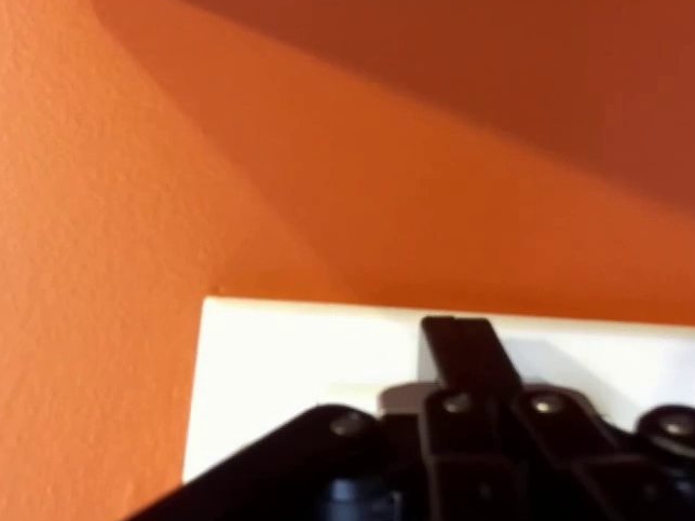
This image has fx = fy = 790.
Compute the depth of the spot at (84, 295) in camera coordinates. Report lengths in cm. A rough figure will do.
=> Approximately 19 centimeters
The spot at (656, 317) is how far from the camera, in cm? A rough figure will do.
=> Approximately 19 centimeters
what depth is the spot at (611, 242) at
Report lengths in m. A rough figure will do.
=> Approximately 0.20 meters
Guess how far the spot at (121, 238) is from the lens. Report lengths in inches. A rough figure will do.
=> Approximately 8 inches
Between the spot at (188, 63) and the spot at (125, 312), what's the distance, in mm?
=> Approximately 71 millimeters
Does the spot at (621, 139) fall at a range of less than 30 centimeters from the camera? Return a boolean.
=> True
